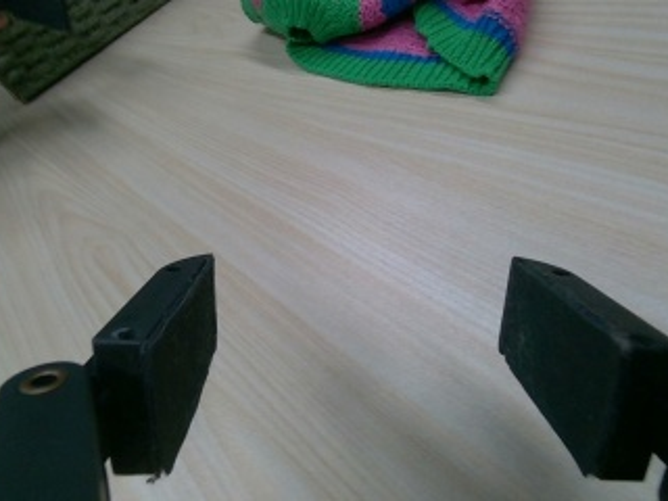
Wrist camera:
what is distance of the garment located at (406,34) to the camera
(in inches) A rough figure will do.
9
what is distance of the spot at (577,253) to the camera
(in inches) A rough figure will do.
5
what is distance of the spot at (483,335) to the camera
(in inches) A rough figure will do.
5
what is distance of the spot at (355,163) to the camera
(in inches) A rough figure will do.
8
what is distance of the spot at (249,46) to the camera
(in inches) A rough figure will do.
12
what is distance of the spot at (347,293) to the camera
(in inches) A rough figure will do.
6
